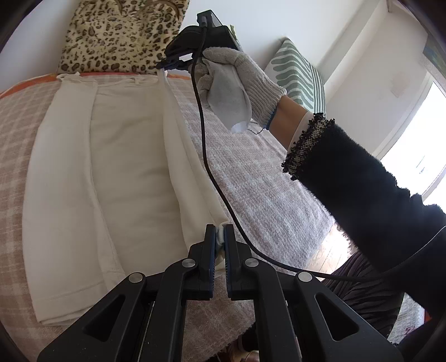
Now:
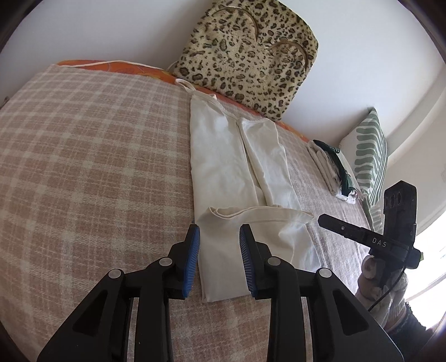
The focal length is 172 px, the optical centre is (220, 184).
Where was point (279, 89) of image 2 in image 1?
[154, 44]
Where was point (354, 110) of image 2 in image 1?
[265, 44]
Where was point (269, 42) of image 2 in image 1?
[134, 10]
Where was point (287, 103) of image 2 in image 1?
hidden
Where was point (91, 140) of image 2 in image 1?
out of view
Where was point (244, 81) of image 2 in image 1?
[116, 52]
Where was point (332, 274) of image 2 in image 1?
on the gripper
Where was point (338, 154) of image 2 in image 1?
hidden
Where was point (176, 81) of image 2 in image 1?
[57, 77]
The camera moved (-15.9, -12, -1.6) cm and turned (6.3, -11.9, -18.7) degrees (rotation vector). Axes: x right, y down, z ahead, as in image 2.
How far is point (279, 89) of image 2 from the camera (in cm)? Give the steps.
In image 1: (154, 44)
Lens distortion: too large to triangulate
Depth by eye ≈ 44.0 cm
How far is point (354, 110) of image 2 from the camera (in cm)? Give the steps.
In image 1: (265, 44)
Lens distortion: too large to triangulate
Depth by eye ≈ 62.6 cm
